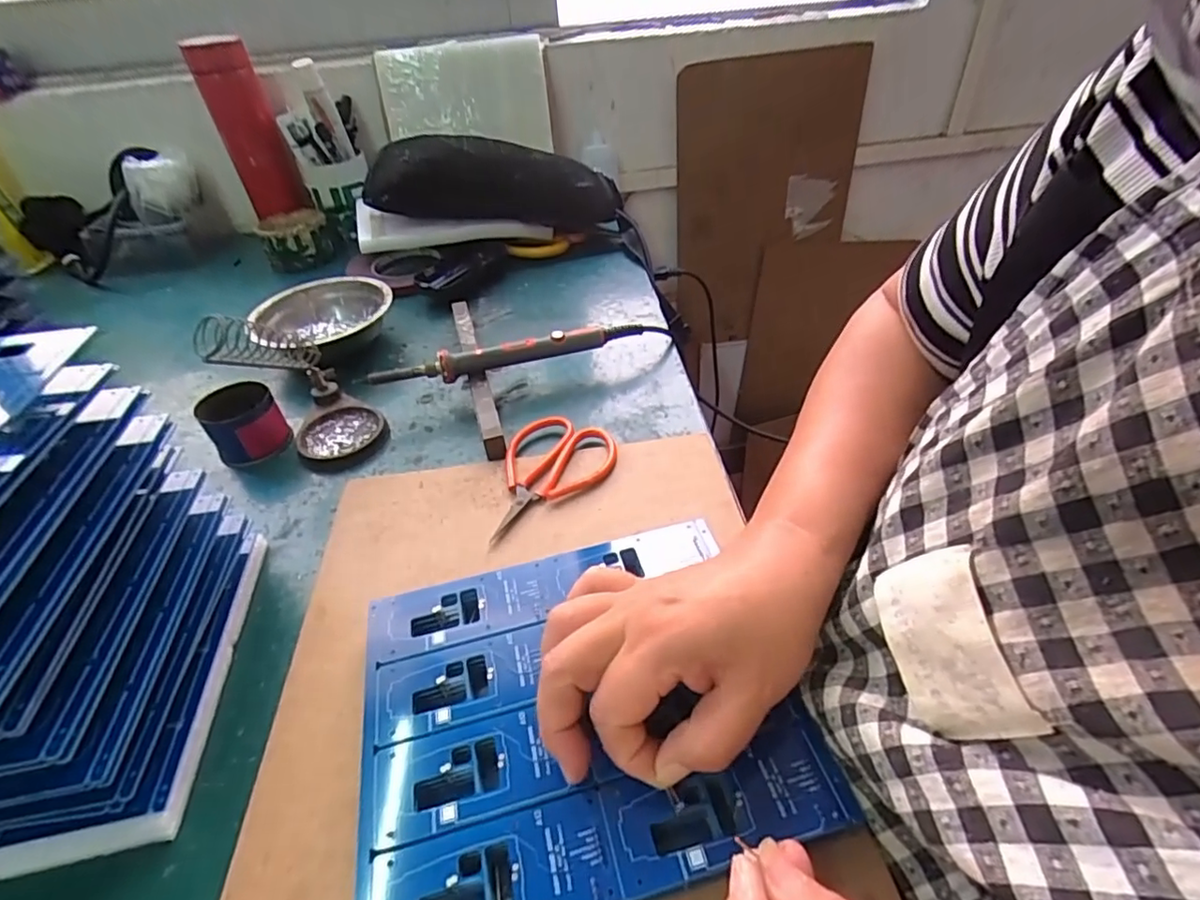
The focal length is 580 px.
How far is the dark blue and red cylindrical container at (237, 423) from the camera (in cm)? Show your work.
Endpoints: (223, 387), (264, 460)
True span ≈ 6.4 cm
Span in pixels = √((264 - 223)² + (460 - 387)²) = 84 px
Distance = focal length · true span / span in pixels = 580 · 6.4 / 84 = 44.2 cm
